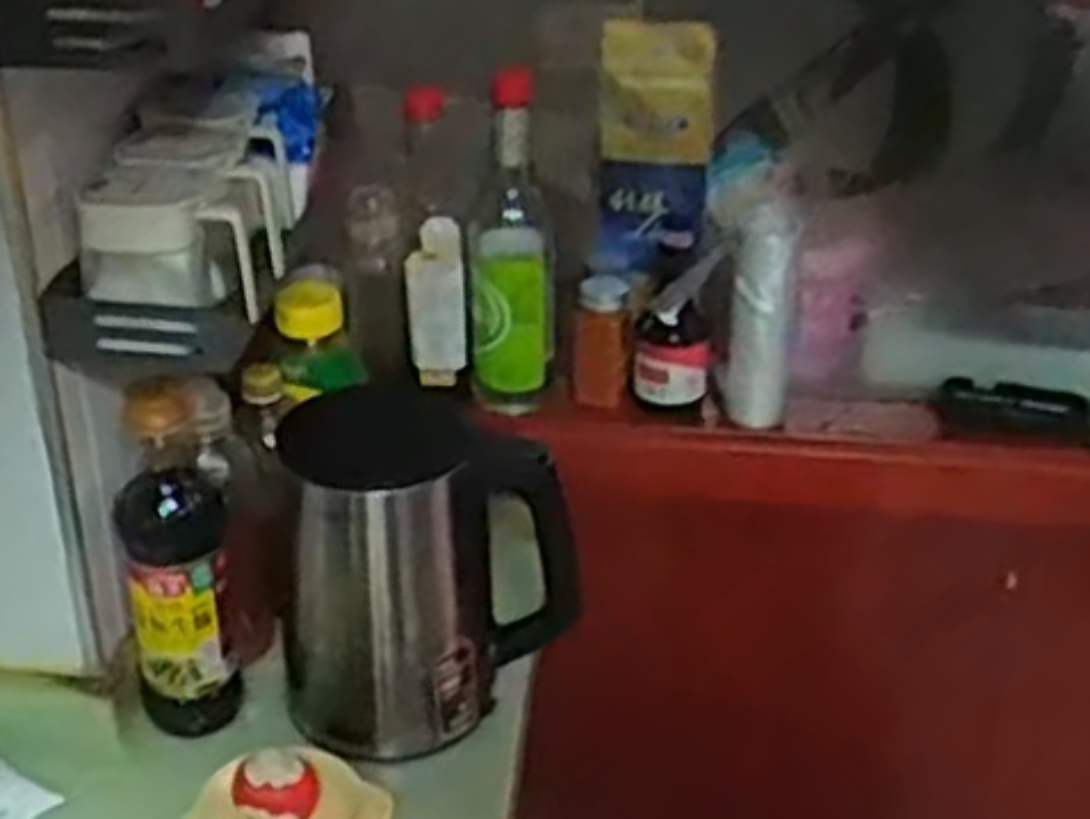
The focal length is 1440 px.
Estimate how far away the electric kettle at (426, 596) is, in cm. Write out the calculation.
Edges: (393, 382), (393, 763)
Physical size ≈ 26.9 cm
Size in the image = 763 − 382 = 381 px
Distance = focal length × physical size ÷ size in the image = 1440 × 26.9 ÷ 381 = 101.7 cm
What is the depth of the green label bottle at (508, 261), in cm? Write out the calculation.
Edges: (512, 65), (512, 412)
Physical size ≈ 28.3 cm
Size in the image = 412 − 65 = 347 px
Distance = focal length × physical size ÷ size in the image = 1440 × 28.3 ÷ 347 = 117.4 cm
